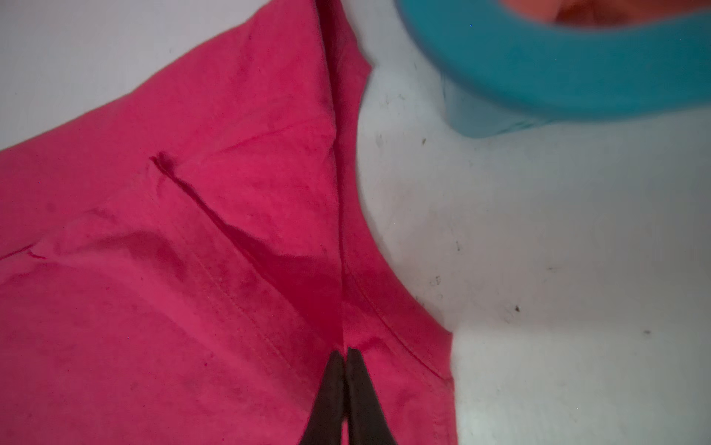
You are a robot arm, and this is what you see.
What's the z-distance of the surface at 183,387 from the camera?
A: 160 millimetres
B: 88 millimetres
A: 160 millimetres
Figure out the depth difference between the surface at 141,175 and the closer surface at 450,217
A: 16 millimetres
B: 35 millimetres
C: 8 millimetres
B: 35 millimetres
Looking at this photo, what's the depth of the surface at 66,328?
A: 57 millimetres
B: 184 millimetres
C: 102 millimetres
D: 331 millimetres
B: 184 millimetres
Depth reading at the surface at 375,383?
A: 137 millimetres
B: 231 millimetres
A: 137 millimetres
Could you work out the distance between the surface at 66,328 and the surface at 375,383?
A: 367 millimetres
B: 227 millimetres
B: 227 millimetres
